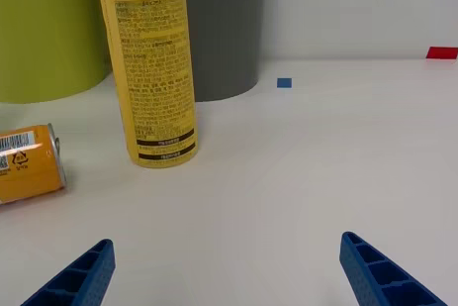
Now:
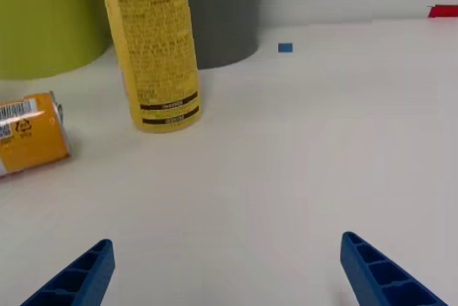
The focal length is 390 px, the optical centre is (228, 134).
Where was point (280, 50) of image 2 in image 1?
[279, 85]
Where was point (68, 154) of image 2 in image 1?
[63, 187]
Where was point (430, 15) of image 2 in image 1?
[428, 56]
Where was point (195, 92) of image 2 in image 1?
[192, 129]
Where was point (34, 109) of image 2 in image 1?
[31, 141]
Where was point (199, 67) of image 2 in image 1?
[197, 101]
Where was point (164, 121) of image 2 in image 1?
[160, 157]
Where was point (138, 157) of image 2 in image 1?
[133, 193]
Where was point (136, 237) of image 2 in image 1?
[124, 279]
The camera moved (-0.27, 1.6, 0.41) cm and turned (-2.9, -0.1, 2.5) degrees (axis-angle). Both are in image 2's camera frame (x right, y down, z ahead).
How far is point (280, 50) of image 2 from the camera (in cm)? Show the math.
Same point in image 1: (279, 85)
Lens distortion: small
Without the rotation = (279, 85) rotated by (2.9, 0.1, -2.5) degrees = (277, 63)
Parallax in y = 63 - 50 = 13 px
Pixels from centre = 63 - 134 = -71 px
Depth = (focal length × move down - pixels from centre × move ahead) / parallax = (390 × 1.6 - (-71) × 0.41) / 13 = (624 - (-29.11)) / 13 = 653.11 / 13 = 50.2 cm
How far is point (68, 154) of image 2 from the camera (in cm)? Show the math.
Same point in image 1: (63, 187)
Lens distortion: small
Without the rotation = (63, 187) rotated by (2.9, 0.1, -2.5) degrees = (67, 174)
Parallax in y = 174 - 154 = 20 px
Pixels from centre = 174 - 134 = 40 px
Depth = (focal length × move down - pixels from centre × move ahead) / parallax = (390 × 1.6 - 40 × 0.41) / 20 = (624 - 16.4) / 20 = 607.6 / 20 = 30.4 cm
